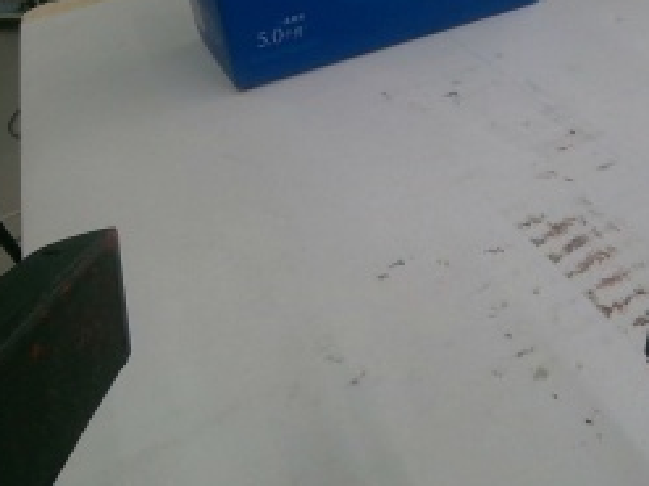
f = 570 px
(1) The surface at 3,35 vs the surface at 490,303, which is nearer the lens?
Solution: the surface at 490,303
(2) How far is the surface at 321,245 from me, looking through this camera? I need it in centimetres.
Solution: 32.7 centimetres
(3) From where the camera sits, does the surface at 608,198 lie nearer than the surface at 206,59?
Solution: yes
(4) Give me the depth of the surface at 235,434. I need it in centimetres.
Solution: 25.5 centimetres
